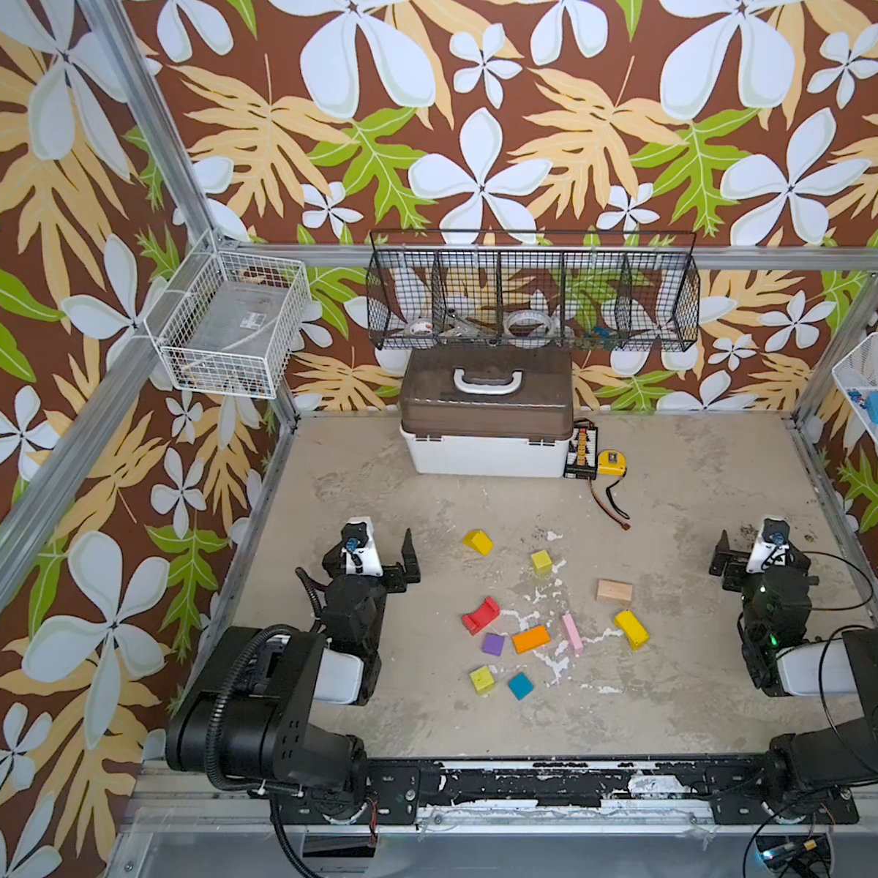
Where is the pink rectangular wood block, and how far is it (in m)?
(574, 642), 0.876 m
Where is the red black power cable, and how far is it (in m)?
(620, 513), 1.056 m
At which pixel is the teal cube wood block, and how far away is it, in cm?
(520, 685), 85.5 cm
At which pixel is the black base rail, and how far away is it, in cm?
(723, 792), 75.6 cm
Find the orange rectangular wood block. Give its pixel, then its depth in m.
(533, 638), 0.898 m
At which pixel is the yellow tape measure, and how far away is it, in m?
(614, 463), 1.111 m
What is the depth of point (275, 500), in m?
1.092
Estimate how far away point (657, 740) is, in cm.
81.0
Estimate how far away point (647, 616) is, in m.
0.925
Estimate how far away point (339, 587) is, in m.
0.703
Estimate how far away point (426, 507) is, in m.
1.073
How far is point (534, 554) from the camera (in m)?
0.977
